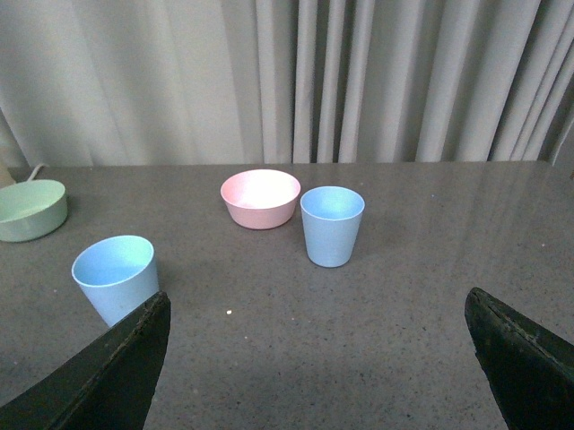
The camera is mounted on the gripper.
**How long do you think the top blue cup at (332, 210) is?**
10.2 cm or so.

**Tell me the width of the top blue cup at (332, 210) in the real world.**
6.4 cm

